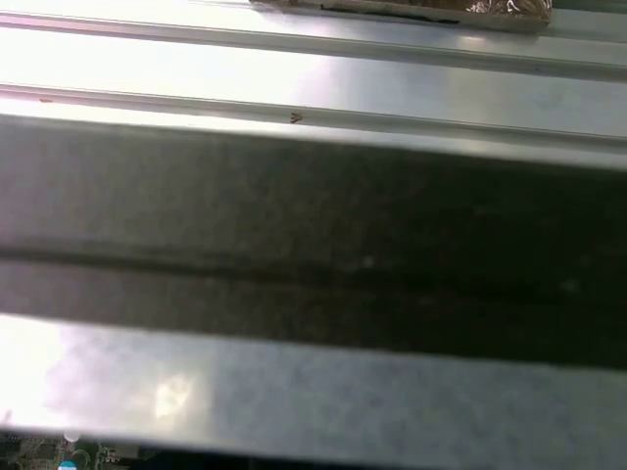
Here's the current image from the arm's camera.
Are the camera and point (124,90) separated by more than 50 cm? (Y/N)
N
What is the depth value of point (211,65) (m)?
0.21 m
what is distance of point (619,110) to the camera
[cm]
21 cm
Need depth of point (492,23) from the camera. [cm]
21 cm
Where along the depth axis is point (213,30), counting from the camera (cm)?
21 cm
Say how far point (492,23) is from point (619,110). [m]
0.08 m
